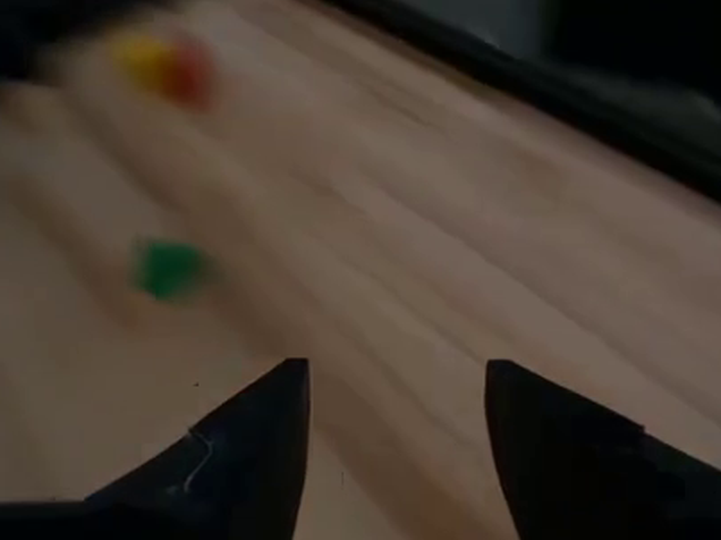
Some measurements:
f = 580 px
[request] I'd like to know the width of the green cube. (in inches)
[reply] The green cube: about 1.7 inches.
